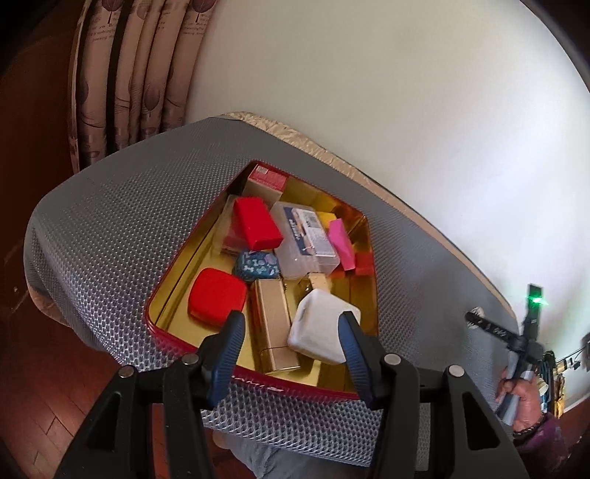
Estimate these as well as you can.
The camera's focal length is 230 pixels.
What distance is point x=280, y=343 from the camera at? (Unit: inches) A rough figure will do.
7 in.
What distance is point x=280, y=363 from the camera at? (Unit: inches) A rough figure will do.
7 in.
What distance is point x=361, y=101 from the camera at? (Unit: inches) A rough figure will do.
18 in.
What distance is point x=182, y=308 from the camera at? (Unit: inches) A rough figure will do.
7 in.
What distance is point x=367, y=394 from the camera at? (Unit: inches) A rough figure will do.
3 in.
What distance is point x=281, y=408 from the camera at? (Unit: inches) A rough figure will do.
6 in.
